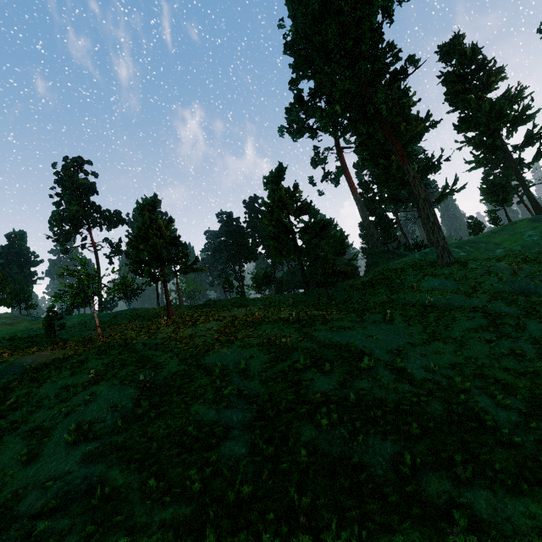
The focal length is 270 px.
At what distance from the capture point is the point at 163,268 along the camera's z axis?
3000 centimetres

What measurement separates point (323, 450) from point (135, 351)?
12.9m

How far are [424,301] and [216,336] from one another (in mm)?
15593

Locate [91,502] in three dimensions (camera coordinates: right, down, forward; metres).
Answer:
(-4.67, 6.04, 7.07)

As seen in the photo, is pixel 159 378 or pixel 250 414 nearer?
pixel 250 414

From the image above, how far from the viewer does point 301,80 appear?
3656 centimetres

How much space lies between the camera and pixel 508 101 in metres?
43.5

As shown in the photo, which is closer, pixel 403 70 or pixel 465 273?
pixel 465 273

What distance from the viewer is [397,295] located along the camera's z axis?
22.2 meters

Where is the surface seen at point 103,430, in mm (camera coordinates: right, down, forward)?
(-5998, 5725, 9719)

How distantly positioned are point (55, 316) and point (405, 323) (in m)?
29.4

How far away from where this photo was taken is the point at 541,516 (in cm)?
552

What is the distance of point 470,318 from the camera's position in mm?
16406

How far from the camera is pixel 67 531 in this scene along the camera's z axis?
21.6 feet

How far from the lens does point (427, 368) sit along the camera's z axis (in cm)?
1210

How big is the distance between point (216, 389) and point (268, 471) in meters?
4.37

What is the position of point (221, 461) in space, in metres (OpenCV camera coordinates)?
(-1.41, 5.44, 7.72)

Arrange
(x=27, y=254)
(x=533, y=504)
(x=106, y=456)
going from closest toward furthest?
1. (x=533, y=504)
2. (x=106, y=456)
3. (x=27, y=254)

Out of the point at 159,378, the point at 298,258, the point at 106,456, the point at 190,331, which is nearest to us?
the point at 106,456

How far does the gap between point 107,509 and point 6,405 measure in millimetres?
9706

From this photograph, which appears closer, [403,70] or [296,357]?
[296,357]

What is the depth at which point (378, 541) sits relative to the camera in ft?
17.8

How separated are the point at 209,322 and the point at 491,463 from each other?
55.6 feet
